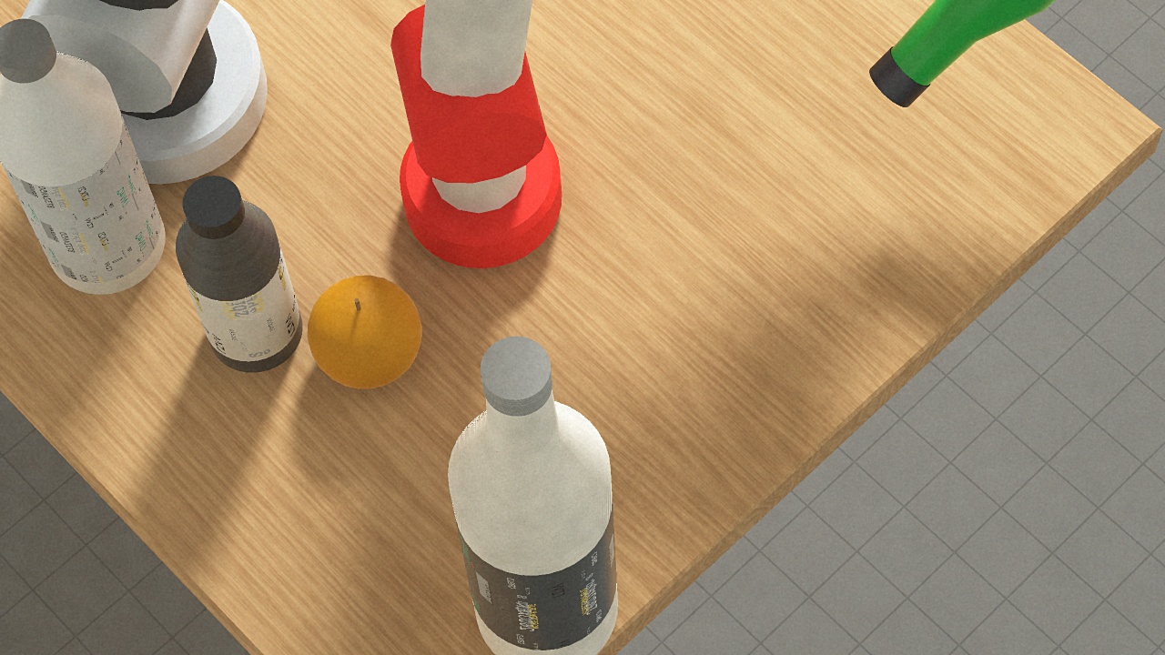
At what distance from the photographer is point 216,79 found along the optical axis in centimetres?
144.4

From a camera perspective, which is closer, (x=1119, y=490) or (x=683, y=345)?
(x=683, y=345)

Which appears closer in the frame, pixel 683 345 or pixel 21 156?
pixel 21 156

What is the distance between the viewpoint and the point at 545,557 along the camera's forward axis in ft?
3.816

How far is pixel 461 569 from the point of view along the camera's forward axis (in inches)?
52.96

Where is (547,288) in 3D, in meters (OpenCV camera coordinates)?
(-0.020, -0.022, 1.418)

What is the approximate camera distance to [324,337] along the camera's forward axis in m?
1.353

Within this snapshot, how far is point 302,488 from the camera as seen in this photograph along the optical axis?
1369mm

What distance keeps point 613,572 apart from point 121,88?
0.386 m

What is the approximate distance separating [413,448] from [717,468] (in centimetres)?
16.7

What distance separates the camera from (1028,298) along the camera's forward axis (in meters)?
2.127

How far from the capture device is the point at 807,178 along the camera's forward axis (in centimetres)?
144.3

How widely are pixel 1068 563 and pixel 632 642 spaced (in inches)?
14.14

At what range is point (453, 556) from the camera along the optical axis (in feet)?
4.425

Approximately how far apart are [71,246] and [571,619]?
0.356 m

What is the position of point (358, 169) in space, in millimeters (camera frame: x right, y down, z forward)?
(-130, -92, 1455)

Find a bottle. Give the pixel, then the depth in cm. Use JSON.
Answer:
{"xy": [75, 165], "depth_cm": 129.8}

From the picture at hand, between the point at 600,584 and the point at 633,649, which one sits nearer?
the point at 600,584
